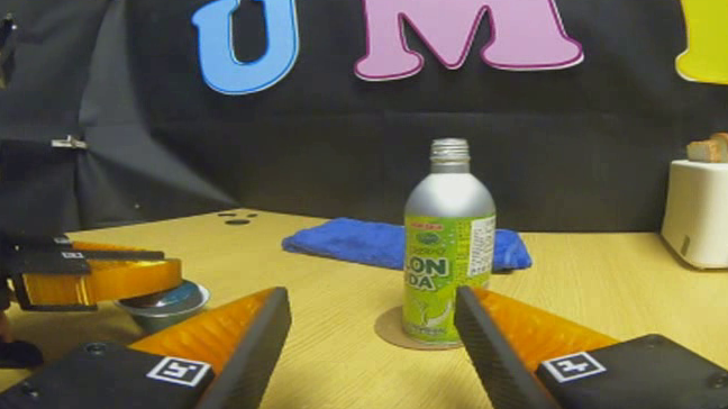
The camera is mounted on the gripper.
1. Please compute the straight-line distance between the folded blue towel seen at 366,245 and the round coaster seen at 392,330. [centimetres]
approx. 22.0 centimetres
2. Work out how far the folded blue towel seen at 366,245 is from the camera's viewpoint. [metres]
approx. 0.499 metres
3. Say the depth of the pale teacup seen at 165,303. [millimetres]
approx. 229 millimetres
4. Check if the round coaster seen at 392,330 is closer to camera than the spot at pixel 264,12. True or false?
true
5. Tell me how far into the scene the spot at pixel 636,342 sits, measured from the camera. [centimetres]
approx. 7.6 centimetres
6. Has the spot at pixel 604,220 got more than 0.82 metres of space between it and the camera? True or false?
false
